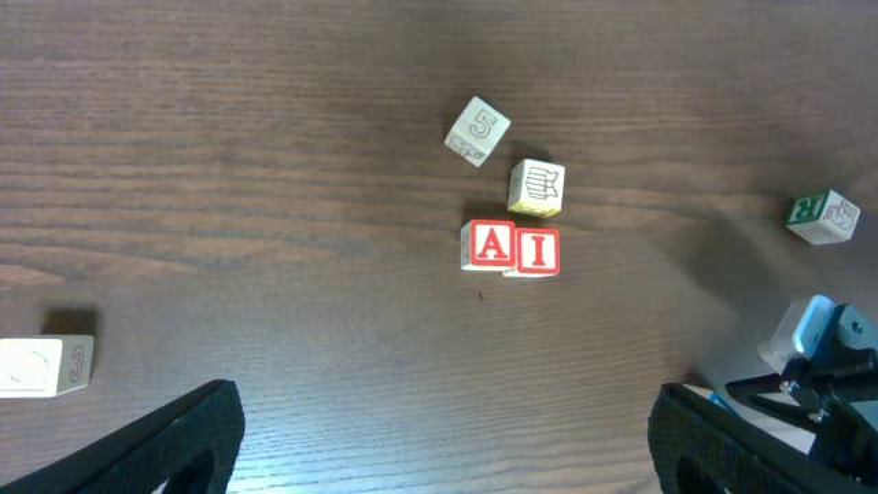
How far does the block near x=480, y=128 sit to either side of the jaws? 2.5 centimeters to the right.
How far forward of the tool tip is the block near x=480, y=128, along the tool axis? 22.7 centimeters.
